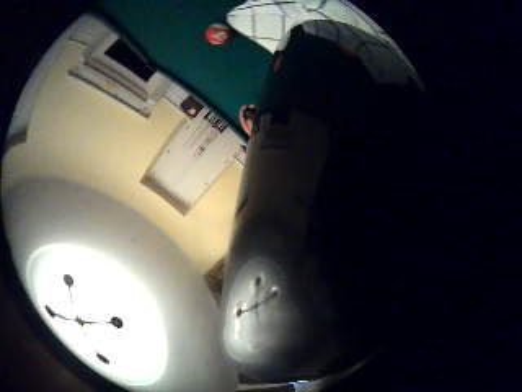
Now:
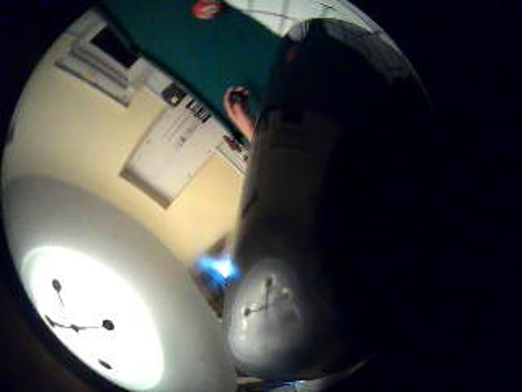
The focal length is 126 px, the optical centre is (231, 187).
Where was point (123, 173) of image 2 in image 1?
[143, 181]
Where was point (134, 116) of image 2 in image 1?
[155, 127]
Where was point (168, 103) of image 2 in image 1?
[187, 115]
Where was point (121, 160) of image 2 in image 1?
[142, 168]
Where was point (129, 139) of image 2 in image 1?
[150, 148]
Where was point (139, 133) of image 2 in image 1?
[159, 142]
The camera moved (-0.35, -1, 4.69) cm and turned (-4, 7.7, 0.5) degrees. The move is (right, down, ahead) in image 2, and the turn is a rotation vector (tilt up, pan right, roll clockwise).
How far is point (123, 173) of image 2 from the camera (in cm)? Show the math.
In image 1: (143, 181)
Lens distortion: too large to triangulate
Estimated depth ≈ 239.5 cm
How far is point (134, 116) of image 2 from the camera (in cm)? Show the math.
In image 1: (155, 127)
Lens distortion: too large to triangulate
Estimated depth ≈ 184.4 cm
